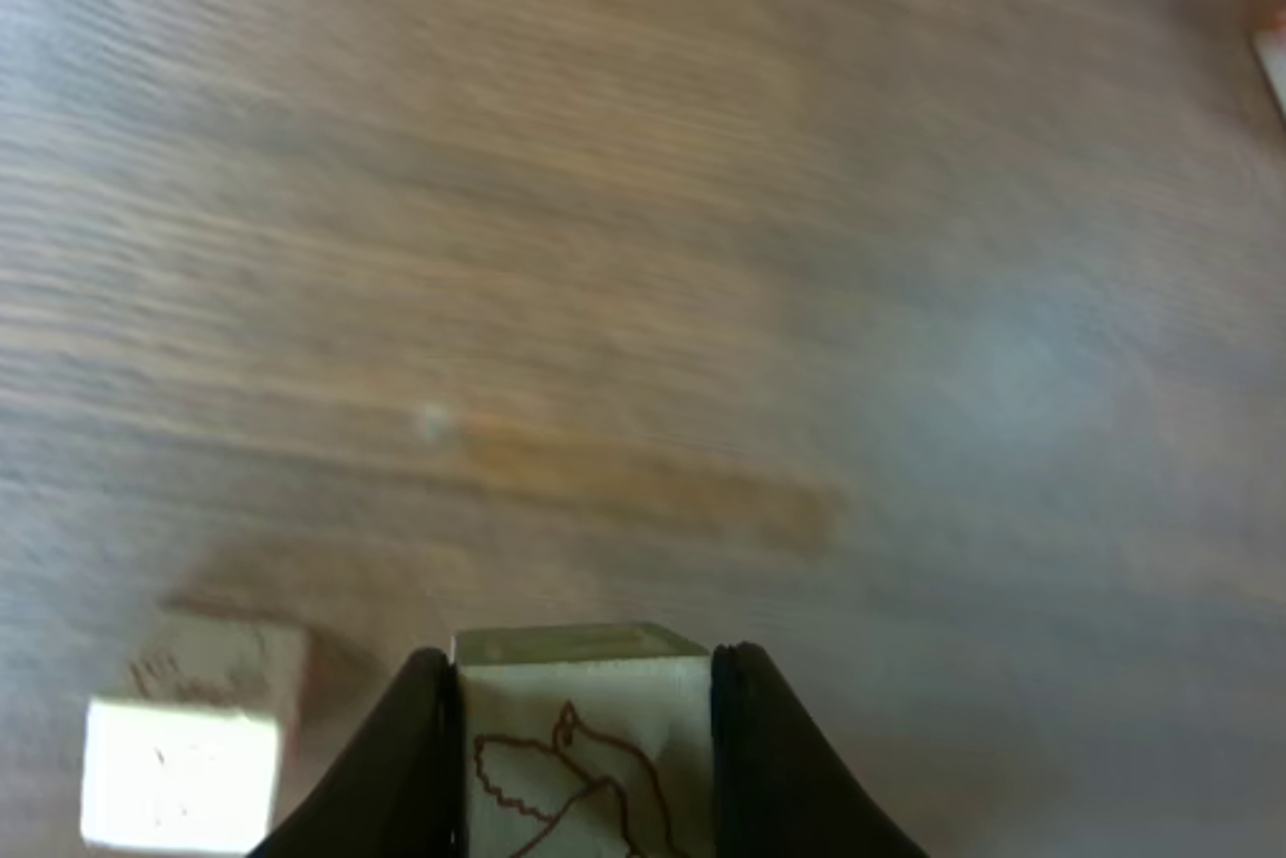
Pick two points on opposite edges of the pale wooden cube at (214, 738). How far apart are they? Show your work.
True size ≈ 3.1 cm
Endpoints: (90, 722), (285, 748)
Size in pixels = √((285 - 90)² + (748 - 722)²) = 197 px
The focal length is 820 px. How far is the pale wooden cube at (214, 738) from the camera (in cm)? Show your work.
Distance from the camera = focal length × true size / size in pixels = 820 × 3.1 / 197 = 12.9 cm
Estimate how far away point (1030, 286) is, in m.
0.165
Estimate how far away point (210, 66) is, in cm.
13.4
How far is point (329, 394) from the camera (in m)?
0.152
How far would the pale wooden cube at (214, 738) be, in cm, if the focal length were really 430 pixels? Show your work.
Distance from the camera = focal length × true size / size in pixels = 430 × 3.1 / 197 = 6.8 cm
